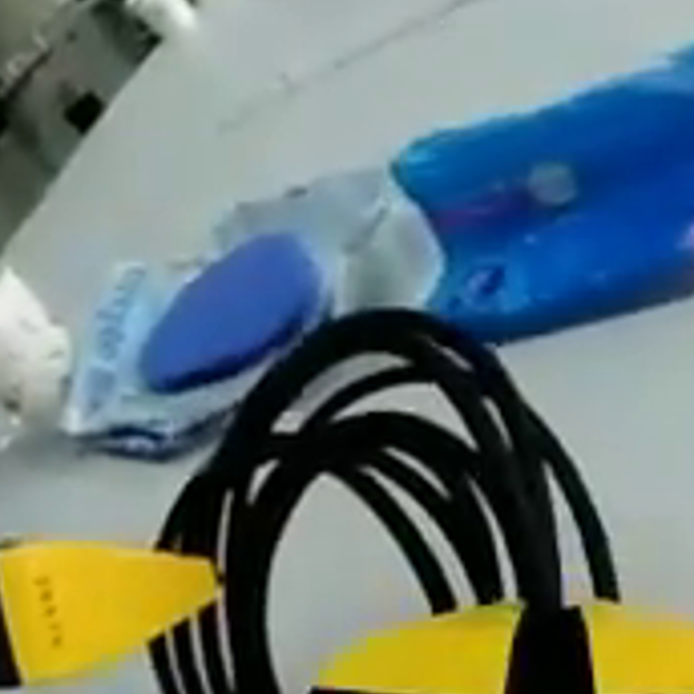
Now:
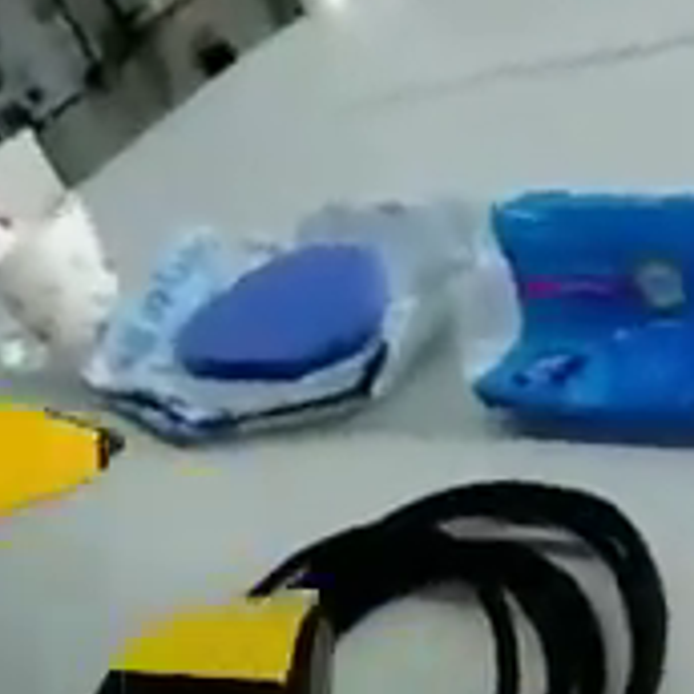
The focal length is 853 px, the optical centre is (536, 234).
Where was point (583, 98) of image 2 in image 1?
[444, 47]
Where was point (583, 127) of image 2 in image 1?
[450, 72]
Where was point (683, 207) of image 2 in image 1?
[555, 115]
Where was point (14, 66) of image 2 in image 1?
out of view
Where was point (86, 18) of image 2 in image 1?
out of view
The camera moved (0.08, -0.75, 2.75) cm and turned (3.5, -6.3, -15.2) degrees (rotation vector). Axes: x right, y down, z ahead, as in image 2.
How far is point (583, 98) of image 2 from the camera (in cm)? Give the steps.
Match in image 1: (444, 47)
Lens distortion: small
Corrected for the turn = (444, 47) rotated by (-3.5, 6.3, 15.2) degrees = (582, 96)
Disparity in y = 96 - 98 = -2 px, too small to triangulate
Depth by eye: about 43.0 cm
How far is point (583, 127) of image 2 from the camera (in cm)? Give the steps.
Match in image 1: (450, 72)
Lens distortion: small
Corrected for the turn = (450, 72) rotated by (-3.5, 6.3, 15.2) degrees = (581, 121)
Disparity in y = 121 - 127 = -6 px, too small to triangulate
Depth by eye: about 39.9 cm
